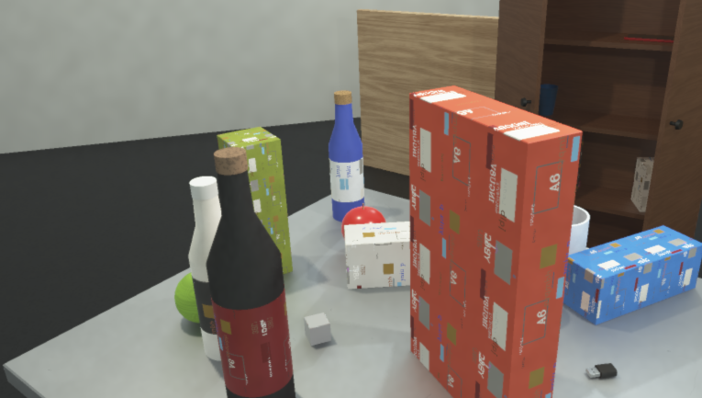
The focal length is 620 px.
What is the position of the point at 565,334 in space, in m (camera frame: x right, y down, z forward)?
(0.277, 0.174, 0.797)

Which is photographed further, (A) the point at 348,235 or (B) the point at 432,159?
(A) the point at 348,235

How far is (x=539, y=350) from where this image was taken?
587 millimetres

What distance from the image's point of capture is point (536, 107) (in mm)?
1887

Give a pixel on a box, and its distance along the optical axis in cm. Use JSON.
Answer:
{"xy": [631, 273], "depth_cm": 80.4}

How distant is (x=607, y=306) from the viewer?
0.807 metres

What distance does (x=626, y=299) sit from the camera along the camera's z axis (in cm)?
81.8

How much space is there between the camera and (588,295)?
2.658ft

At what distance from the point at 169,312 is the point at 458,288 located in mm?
450

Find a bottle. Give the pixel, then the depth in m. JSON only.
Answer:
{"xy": [345, 159], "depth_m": 1.075}

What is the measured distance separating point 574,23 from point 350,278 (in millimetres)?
1643

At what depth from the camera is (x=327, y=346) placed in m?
0.795

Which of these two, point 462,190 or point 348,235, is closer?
point 462,190

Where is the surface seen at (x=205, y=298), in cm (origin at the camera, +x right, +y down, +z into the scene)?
(-17.5, 11.9, 74.4)

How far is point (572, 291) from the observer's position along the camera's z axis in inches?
33.01

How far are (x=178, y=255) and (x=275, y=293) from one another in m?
2.081

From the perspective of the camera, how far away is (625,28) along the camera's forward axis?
2077 mm

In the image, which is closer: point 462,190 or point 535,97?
point 462,190

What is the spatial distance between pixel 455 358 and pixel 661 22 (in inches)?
69.85
